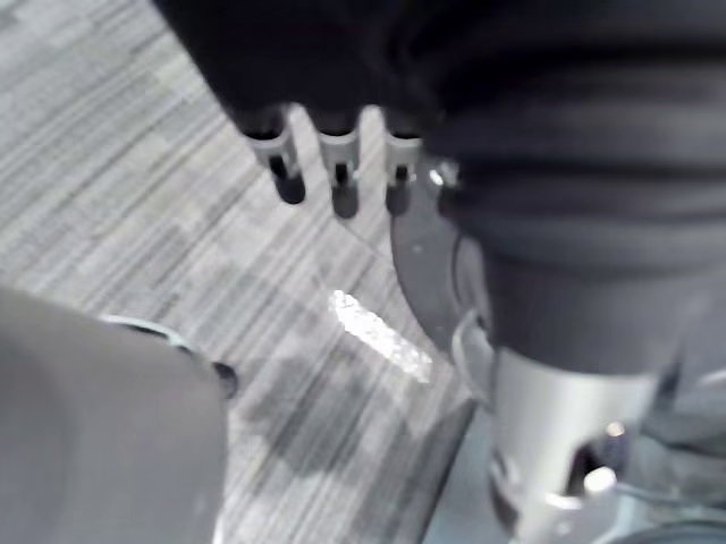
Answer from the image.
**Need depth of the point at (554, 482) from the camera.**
6.3 cm

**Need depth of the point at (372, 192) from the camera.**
72.4 cm

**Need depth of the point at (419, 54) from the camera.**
5.8 cm

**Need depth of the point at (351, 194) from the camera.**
17.6 cm

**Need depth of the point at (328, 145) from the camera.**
14.3 cm

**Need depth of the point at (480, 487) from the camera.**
55.7 cm

